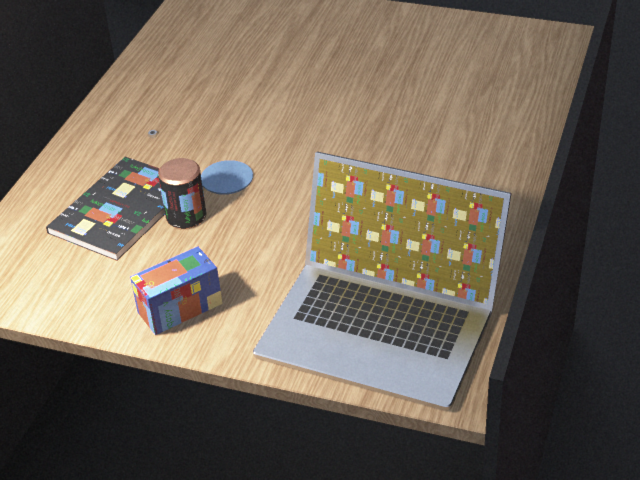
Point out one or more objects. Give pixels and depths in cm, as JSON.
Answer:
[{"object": "coaster", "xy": [226, 177], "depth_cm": 225.5}, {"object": "can", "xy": [182, 193], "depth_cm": 209.6}]

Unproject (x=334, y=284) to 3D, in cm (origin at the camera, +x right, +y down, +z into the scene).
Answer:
(2.4, 7.5, 200.8)

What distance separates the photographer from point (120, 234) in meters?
2.126

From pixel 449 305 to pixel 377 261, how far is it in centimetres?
14.1

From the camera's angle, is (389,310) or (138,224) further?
(138,224)

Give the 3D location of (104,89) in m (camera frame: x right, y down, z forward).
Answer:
(-0.451, -0.315, 2.505)

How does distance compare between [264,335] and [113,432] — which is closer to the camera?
[264,335]

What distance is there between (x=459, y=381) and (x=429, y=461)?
1093 millimetres

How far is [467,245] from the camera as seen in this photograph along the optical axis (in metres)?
1.924

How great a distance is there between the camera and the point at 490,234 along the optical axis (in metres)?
1.903

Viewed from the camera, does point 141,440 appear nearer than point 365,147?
No

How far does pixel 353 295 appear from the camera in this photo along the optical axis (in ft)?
6.517

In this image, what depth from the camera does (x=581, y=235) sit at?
281.1 centimetres

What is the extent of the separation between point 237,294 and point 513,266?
0.471m

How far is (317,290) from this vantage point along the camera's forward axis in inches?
78.77

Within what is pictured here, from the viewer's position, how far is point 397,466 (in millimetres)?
2873

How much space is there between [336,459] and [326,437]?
0.073 m

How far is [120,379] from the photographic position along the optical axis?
3.128 metres
